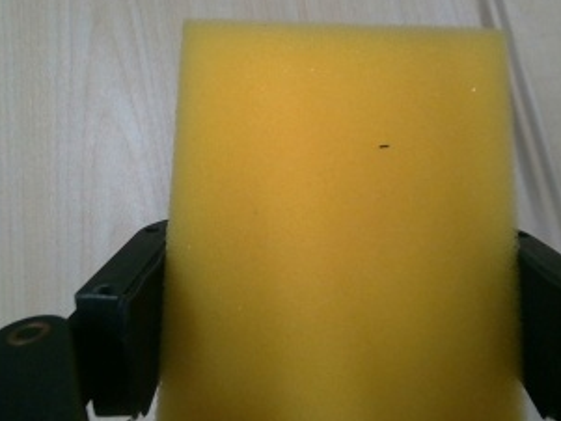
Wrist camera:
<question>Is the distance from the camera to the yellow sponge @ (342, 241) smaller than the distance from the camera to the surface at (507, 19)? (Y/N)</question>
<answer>Y</answer>
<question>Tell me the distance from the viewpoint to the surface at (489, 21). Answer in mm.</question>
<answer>Its depth is about 157 mm.</answer>
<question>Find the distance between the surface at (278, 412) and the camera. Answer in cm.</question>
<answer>7.3 cm, roughly.</answer>
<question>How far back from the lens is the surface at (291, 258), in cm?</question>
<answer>It's 7.6 cm away.</answer>
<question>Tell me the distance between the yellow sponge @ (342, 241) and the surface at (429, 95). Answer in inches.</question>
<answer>Around 1.3 in.</answer>
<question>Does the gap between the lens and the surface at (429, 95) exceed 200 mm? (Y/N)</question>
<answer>N</answer>
